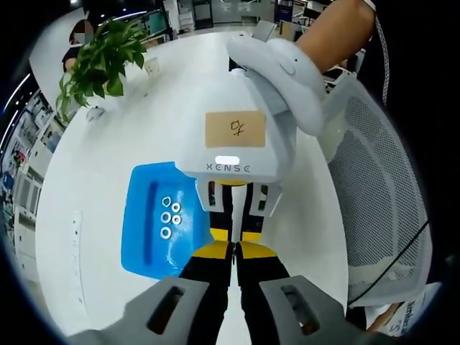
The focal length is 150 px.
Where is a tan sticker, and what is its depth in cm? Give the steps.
Position in the image: (228, 129)
Opposite edges: (205, 129), (264, 128)
Size in the image = √((264 − 205)² + (129 − 128)²) = 59 px
Actual size ≈ 2.5 cm
Distance from the camera = focal length × actual size / size in the image = 150 × 2.5 / 59 = 6.4 cm
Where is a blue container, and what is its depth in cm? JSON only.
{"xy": [149, 255], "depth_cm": 19.2}
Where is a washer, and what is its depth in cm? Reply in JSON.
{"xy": [165, 233], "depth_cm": 21.3}
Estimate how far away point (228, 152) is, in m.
0.063
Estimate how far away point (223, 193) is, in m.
0.150
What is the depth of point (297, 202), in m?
0.232
